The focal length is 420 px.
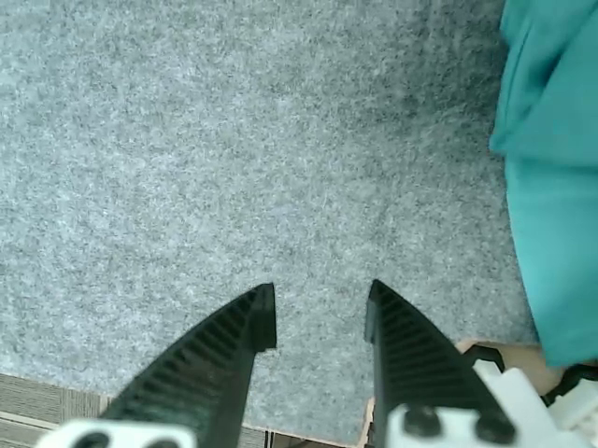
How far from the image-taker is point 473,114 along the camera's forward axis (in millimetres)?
195

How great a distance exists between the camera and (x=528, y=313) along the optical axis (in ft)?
0.71

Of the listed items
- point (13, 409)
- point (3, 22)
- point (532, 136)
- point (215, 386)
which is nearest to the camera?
point (215, 386)

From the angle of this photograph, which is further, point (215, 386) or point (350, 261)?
point (350, 261)

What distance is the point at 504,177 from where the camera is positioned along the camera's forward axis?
0.20 meters

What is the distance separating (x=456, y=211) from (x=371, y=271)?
5.2 cm

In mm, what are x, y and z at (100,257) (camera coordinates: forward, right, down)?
(240, -112, 18)

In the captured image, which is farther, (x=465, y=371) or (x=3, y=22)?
(x=3, y=22)

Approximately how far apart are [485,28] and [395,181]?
0.08 meters

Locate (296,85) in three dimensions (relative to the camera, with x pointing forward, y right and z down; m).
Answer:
(0.201, 0.000, -0.067)

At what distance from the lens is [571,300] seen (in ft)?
0.70

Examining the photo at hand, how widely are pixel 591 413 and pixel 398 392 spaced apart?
0.19m

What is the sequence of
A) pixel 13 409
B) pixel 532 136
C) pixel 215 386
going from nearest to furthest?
1. pixel 215 386
2. pixel 532 136
3. pixel 13 409

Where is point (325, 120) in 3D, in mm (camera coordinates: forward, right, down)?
(204, 14, -51)

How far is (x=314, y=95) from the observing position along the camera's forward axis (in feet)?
0.66

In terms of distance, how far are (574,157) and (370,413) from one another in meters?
0.17

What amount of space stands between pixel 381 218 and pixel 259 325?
0.11m

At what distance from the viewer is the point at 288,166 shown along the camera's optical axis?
21.2 cm

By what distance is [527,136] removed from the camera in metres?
0.18

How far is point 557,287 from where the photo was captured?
0.697 feet

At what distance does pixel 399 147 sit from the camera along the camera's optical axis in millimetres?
203

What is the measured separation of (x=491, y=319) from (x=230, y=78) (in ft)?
0.58

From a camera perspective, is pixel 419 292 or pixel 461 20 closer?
pixel 461 20
